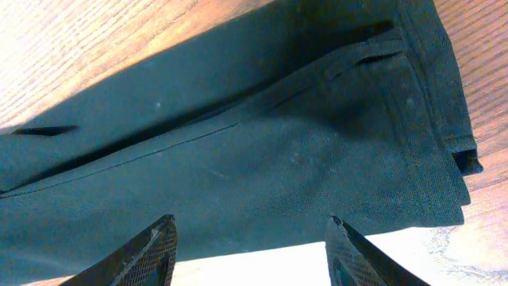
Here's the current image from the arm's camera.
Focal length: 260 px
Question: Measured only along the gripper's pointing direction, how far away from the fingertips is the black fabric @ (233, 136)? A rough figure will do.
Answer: 4 in

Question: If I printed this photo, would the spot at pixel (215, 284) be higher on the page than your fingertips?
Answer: No

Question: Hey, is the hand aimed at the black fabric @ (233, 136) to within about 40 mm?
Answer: Yes

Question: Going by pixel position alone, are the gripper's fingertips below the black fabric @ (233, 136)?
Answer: Yes

